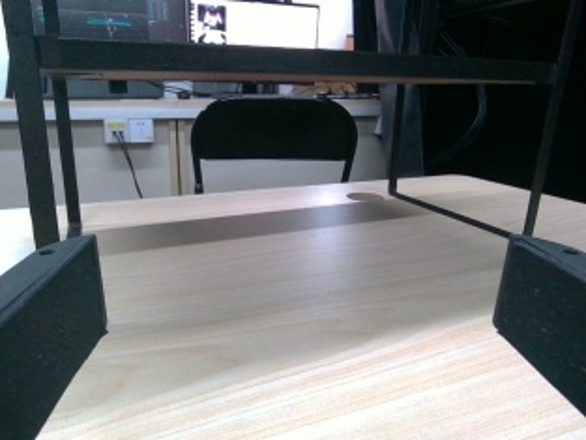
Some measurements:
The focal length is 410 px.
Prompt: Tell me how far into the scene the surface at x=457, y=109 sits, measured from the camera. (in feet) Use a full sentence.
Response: From where the picture was taken, the surface at x=457, y=109 is about 5.1 feet away.

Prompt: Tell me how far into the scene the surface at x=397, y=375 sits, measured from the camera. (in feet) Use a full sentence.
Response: From where the picture was taken, the surface at x=397, y=375 is about 0.7 feet away.

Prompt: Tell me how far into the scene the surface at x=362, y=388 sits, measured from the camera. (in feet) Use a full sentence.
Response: From where the picture was taken, the surface at x=362, y=388 is about 0.7 feet away.

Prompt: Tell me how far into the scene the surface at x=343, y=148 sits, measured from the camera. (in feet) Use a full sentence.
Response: From where the picture was taken, the surface at x=343, y=148 is about 3.5 feet away.

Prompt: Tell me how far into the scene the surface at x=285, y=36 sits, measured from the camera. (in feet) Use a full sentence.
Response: From where the picture was taken, the surface at x=285, y=36 is about 6.2 feet away.

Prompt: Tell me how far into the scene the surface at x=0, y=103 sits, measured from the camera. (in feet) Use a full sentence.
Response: From where the picture was taken, the surface at x=0, y=103 is about 4.2 feet away.

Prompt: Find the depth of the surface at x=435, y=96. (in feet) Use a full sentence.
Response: The image puts the surface at x=435, y=96 at a depth of 5.1 feet.

